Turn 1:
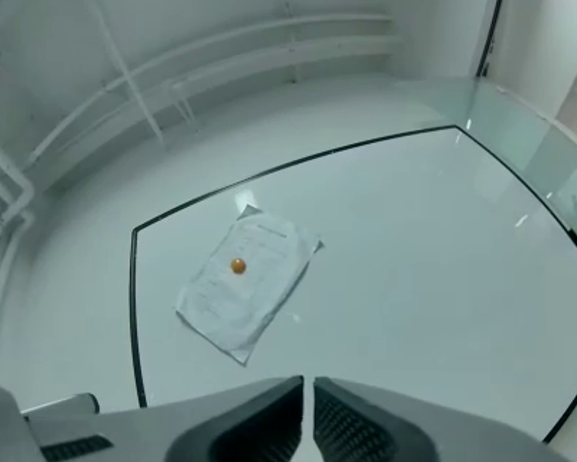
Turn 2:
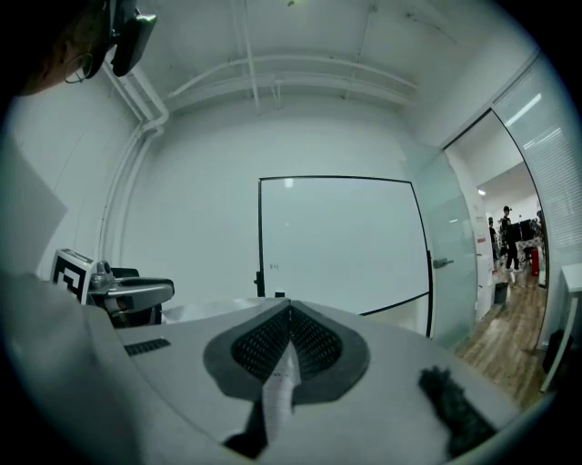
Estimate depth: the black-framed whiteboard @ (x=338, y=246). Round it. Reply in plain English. The depth of the black-framed whiteboard @ (x=338, y=246) is 0.74m.
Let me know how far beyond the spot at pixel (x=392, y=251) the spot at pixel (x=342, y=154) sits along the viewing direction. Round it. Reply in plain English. Relative to the spot at pixel (x=392, y=251), the spot at pixel (x=342, y=154) is further back by 0.50m.
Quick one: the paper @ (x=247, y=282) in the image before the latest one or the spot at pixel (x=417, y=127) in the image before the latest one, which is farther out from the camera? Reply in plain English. Of the spot at pixel (x=417, y=127) in the image before the latest one and the paper @ (x=247, y=282) in the image before the latest one, the camera is farther from the spot at pixel (x=417, y=127) in the image before the latest one.
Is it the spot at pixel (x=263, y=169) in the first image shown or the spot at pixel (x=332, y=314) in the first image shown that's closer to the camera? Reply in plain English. The nearer to the camera, of the spot at pixel (x=263, y=169) in the first image shown and the spot at pixel (x=332, y=314) in the first image shown, is the spot at pixel (x=332, y=314) in the first image shown.
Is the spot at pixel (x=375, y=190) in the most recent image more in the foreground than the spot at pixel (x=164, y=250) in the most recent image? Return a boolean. True
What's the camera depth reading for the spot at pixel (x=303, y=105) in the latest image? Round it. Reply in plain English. The spot at pixel (x=303, y=105) in the latest image lies at roughly 1.42m from the camera.
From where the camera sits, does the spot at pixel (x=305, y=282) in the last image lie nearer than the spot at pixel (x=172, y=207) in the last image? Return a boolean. True
